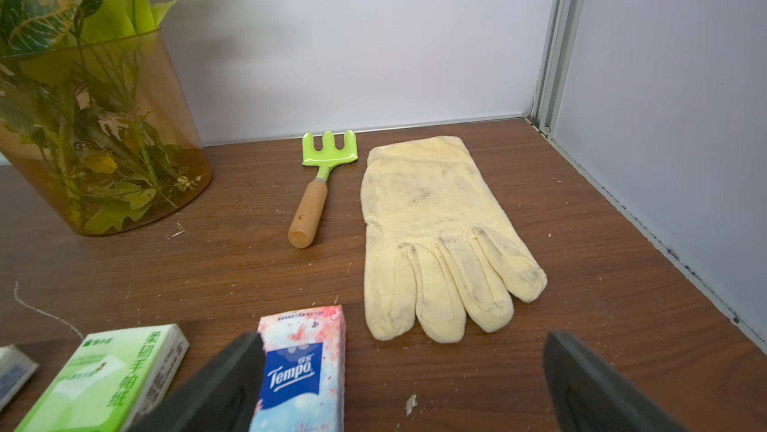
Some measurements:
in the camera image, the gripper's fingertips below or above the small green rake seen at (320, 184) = Below
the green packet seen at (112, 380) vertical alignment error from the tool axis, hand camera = Down 9.1 cm
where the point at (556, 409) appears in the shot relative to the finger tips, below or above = Below
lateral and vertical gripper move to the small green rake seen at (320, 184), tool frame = Left 8.6 cm, then down 7.3 cm
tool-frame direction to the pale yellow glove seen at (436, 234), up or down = Down
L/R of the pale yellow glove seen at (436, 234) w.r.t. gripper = Right
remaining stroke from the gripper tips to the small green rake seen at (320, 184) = 24.6 cm
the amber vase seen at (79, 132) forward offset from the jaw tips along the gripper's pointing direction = 20.6 cm
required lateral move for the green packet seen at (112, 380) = Left
